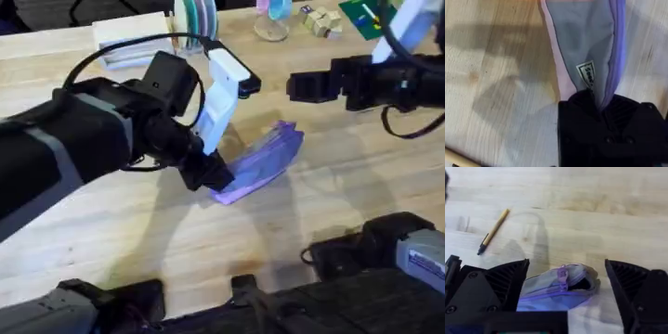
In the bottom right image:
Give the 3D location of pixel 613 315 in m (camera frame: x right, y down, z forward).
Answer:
(0.112, 0.127, 0.330)

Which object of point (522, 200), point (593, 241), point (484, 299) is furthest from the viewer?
point (522, 200)

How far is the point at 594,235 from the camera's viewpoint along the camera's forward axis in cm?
36.8

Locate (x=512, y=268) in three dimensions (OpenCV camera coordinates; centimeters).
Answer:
(-4.1, 1.7, 16.1)

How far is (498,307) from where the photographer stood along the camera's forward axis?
11.1cm

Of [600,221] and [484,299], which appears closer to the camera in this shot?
[484,299]

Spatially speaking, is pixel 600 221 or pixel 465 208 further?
pixel 465 208

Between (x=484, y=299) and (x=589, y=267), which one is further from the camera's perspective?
(x=589, y=267)

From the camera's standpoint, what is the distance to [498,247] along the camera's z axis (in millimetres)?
454

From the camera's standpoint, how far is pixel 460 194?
1.771ft

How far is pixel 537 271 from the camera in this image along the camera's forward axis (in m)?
0.40

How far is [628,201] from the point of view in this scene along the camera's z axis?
1.162ft

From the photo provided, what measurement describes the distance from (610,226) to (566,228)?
100 millimetres

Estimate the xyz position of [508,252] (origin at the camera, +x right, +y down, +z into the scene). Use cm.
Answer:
(-12.1, 0.4, 44.1)

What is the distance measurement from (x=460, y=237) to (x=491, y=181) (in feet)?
0.61

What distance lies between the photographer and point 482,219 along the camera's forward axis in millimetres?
490

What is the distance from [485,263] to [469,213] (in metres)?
0.17

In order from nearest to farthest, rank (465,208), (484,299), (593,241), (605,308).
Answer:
(484,299) < (605,308) < (593,241) < (465,208)

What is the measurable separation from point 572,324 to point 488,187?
1.427 feet

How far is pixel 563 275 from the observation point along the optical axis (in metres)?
0.29

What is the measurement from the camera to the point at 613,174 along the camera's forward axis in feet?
1.24

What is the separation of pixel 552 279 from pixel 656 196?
0.884ft

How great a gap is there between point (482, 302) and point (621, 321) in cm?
29.0
